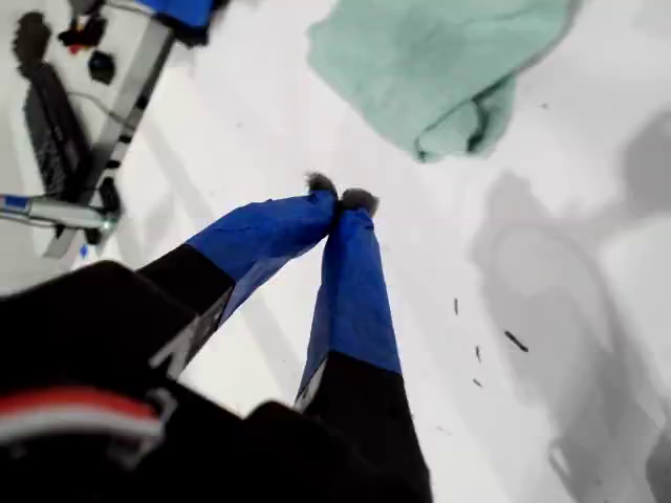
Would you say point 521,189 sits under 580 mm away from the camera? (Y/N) Y
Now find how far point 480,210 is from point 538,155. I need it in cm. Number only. 4.6
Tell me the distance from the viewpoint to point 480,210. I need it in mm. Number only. 322
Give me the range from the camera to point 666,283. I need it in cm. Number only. 25.1
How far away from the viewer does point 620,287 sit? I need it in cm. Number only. 26.5
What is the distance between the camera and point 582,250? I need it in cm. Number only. 27.8
